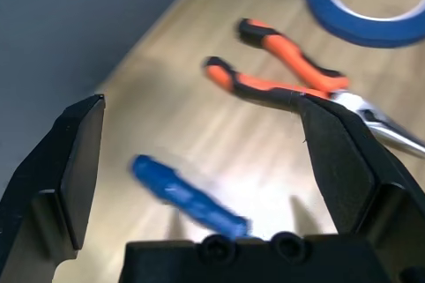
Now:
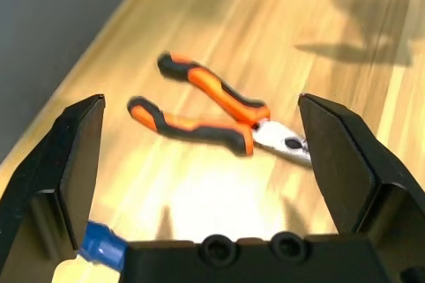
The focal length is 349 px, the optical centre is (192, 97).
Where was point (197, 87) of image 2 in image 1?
[272, 53]
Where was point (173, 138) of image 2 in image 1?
[246, 99]
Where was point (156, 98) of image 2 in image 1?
[232, 59]
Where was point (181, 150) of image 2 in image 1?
[252, 111]
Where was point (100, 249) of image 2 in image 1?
[168, 190]
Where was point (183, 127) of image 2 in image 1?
[257, 89]
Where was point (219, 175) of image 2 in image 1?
[290, 137]
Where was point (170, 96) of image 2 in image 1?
[246, 58]
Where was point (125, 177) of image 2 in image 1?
[196, 131]
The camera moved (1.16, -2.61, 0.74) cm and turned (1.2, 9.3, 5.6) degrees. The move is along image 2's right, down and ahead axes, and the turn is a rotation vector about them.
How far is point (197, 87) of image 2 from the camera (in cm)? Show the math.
Match in image 1: (272, 53)
Lens distortion: small
Without the rotation = (272, 53) rotated by (-1.2, -9.3, -5.6) degrees = (210, 57)
Disparity in y = 57 - 87 = -30 px
Pixels from centre = 57 - 97 = -40 px
Depth = (focal length * move down - pixels from centre * move ahead) / disparity = (349 * (-2.61) - (-40) * 0.74) / (-30) = (-910.89 - (-29.6)) / (-30) = -881.29 / (-30) = 29.4 cm
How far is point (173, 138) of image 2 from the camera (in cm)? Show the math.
Match in image 1: (246, 99)
Lens distortion: small
Without the rotation = (246, 99) rotated by (-1.2, -9.3, -5.6) degrees = (189, 104)
Disparity in y = 104 - 138 = -34 px
Pixels from centre = 104 - 97 = 7 px
Depth = (focal length * move down - pixels from centre * move ahead) / disparity = (349 * (-2.61) - 7 * 0.74) / (-34) = (-910.89 - 5.18) / (-34) = -916.07 / (-34) = 26.9 cm
